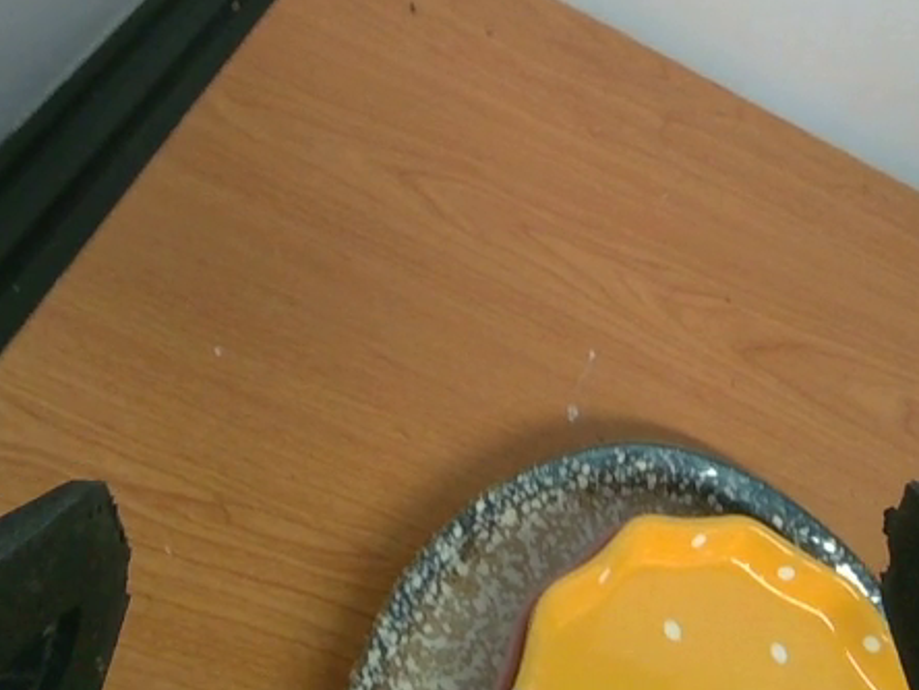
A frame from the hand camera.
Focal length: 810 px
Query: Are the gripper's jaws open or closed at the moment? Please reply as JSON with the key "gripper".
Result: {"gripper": "open"}
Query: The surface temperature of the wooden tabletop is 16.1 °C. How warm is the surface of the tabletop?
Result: The tabletop's surface temperature is 16.1 °C.
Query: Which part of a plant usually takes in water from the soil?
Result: The roots
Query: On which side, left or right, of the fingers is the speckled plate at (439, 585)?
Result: left
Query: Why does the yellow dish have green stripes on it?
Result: It has white dots, not green stripes.
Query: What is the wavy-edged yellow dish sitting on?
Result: It is sitting on a dark speckled plate.
